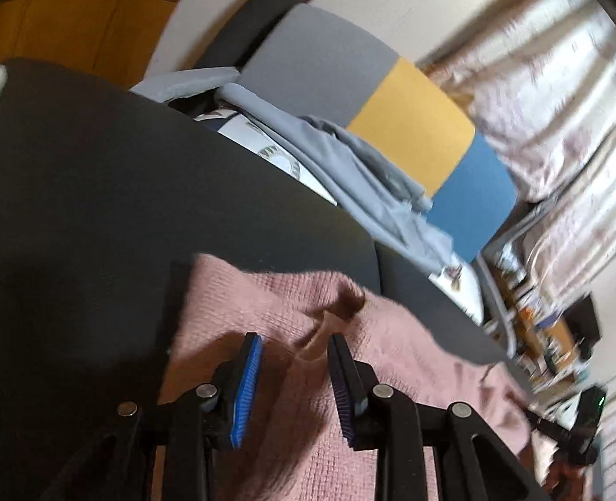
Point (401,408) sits 6.5 cm from the camera.
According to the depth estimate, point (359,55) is 66.1 cm from the camera.
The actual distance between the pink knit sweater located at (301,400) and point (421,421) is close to 6.1 cm.
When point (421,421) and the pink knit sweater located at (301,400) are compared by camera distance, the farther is the pink knit sweater located at (301,400).
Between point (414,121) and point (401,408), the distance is 88.3 cm.
